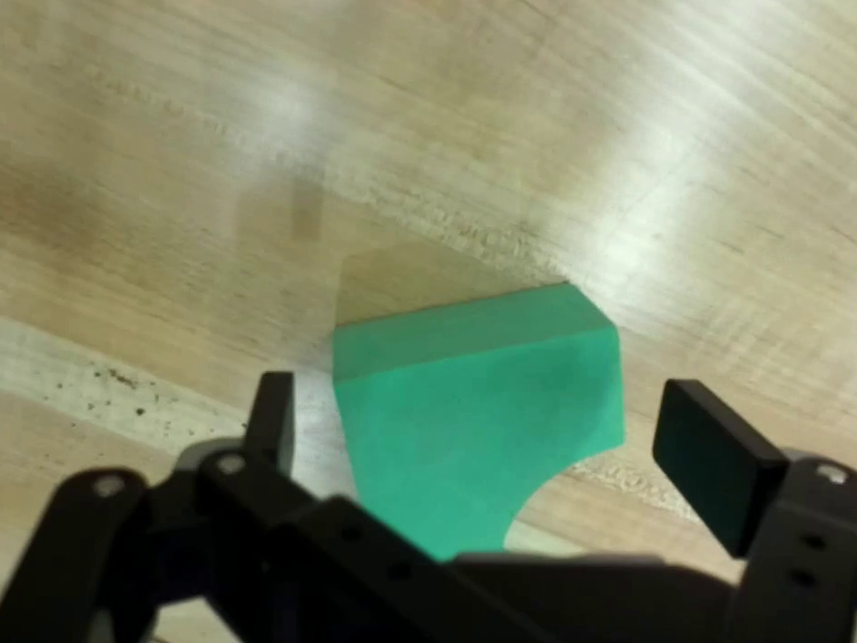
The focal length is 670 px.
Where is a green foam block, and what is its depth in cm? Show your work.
Pixel: (478, 382)
Edges: (349, 450), (622, 399)
Size in the image = sqrt((622 - 349)^2 + (450 - 399)^2) = 278 px
Physical size: about 7.4 cm
Depth = focal length * physical size / size in the image = 670 * 7.4 / 278 = 17.8 cm
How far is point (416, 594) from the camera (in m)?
0.079
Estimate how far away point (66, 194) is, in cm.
19.3
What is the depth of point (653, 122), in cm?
18.6
